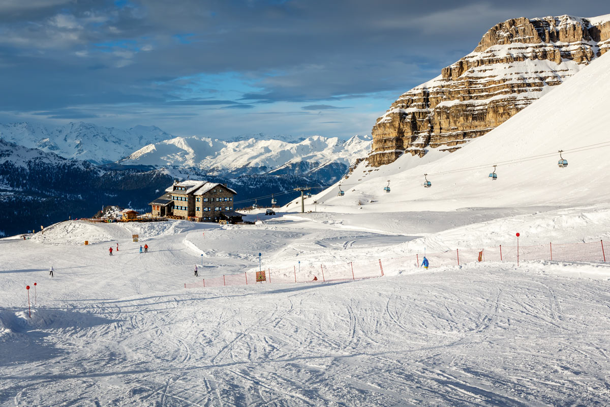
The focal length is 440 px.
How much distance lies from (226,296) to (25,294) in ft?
62.2

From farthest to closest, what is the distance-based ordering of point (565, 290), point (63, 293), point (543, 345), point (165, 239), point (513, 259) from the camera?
point (165, 239), point (63, 293), point (513, 259), point (565, 290), point (543, 345)

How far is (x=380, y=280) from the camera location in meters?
27.5

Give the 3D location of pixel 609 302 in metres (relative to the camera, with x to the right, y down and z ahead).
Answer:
(12.69, 4.15, 18.39)

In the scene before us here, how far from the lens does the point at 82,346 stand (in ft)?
60.4

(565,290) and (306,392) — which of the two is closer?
(306,392)

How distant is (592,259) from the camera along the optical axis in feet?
87.8

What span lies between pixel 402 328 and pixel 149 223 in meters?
66.1

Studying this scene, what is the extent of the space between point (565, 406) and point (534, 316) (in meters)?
8.25

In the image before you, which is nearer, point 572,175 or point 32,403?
point 32,403

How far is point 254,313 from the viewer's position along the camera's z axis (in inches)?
857

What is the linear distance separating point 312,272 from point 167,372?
2324 cm

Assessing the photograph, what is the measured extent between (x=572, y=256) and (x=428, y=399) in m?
22.2

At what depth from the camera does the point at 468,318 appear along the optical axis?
18.1 metres

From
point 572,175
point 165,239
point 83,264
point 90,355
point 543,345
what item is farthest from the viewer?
point 572,175

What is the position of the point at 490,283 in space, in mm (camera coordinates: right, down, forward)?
(9742, 4171, 23109)

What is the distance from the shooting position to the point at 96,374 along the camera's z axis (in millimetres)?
14258

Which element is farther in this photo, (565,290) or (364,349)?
(565,290)

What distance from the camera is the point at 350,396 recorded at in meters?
11.2

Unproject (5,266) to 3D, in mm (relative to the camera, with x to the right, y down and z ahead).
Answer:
(-34143, 7211, 50219)

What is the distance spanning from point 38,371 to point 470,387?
44.6 ft

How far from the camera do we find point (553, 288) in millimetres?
21109

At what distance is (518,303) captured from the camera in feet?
63.3
